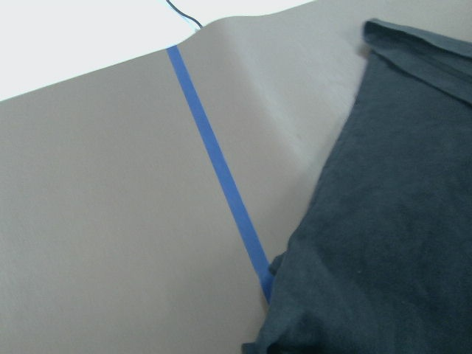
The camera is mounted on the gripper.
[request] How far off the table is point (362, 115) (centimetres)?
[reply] Its height is 0.0cm.
